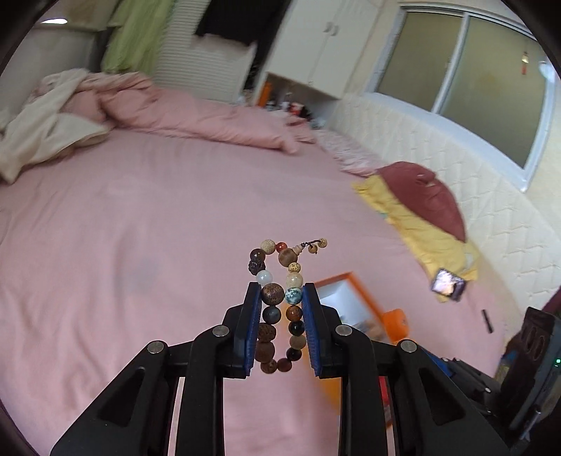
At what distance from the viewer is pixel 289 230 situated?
50.0 cm

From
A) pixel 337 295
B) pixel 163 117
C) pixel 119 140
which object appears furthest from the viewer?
pixel 163 117

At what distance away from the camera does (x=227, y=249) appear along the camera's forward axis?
38.9 cm

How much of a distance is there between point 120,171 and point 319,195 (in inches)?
24.41

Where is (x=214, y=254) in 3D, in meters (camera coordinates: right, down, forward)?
(-0.115, 0.033, 0.370)

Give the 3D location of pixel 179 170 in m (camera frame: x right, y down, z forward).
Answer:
(-0.282, -0.185, 0.550)

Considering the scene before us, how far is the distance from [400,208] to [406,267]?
0.258 meters

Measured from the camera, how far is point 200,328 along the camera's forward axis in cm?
26.0

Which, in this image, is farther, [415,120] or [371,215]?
[415,120]

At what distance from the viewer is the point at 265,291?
0.382 ft

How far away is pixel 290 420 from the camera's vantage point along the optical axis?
0.195 m

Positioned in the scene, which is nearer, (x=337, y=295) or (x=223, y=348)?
(x=223, y=348)

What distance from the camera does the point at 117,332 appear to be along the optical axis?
20.1 centimetres

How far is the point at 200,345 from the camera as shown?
6.8cm

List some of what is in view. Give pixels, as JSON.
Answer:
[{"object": "bead bracelet", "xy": [280, 309]}]

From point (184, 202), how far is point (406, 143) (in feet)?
3.766

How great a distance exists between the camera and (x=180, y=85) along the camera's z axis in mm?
1027

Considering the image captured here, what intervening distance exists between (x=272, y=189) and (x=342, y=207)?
0.809 ft
